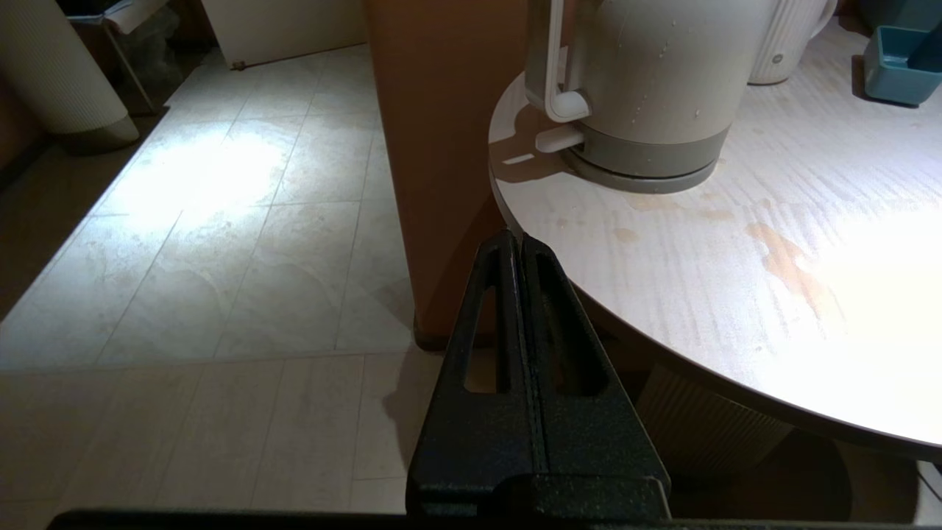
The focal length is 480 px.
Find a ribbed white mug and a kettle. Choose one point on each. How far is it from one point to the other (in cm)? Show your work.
Ribbed white mug: at (790, 34), depth ≈ 50.8 cm
Kettle: at (662, 54), depth ≈ 33.0 cm
Difference across the image ≈ 23.1 cm
Depth difference = 50.8 - 33.0 = 17.8 cm
Distance = sqrt(difference across the image^2 + depth difference^2) = sqrt(23.1^2 + 17.8^2) = 29.2 cm
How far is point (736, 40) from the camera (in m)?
0.32
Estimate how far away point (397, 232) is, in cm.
156.6
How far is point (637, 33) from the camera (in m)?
0.33
